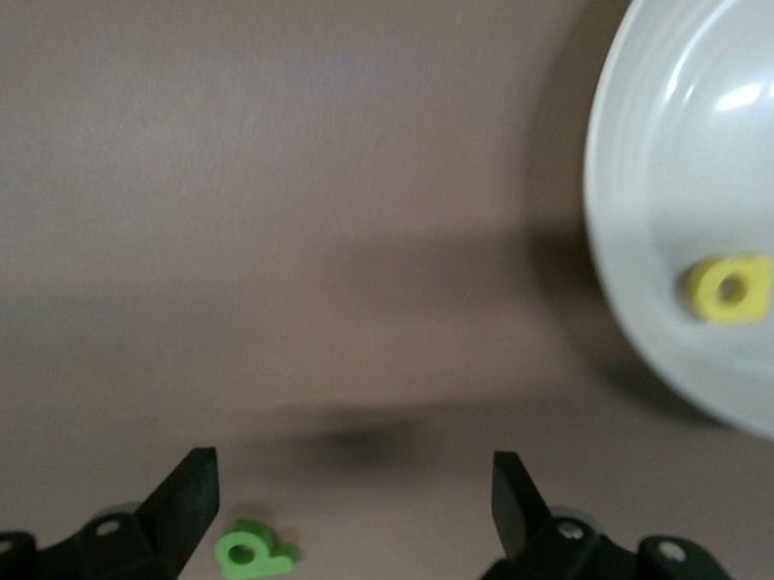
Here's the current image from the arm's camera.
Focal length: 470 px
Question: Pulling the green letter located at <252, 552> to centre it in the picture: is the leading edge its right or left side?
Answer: Right.

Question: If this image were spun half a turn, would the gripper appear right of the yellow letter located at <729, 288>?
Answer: Yes.

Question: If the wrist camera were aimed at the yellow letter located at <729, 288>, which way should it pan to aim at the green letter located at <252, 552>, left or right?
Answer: Left.

